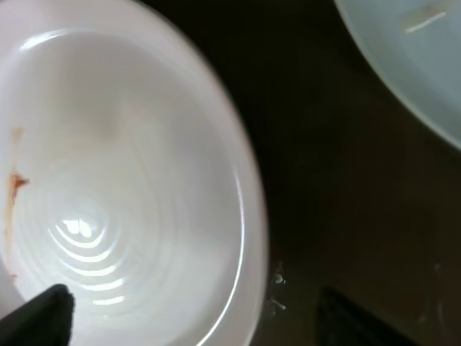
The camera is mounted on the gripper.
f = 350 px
Question: As pictured, are the gripper fingers to the right or the left of the tray near 334,221?
A. left B. right
Answer: A

Question: Looking at this image, would you say the smeared plate near 110,178 sits within 5 cm of the gripper's fingertips in a direct line?
A. Yes B. No
Answer: B

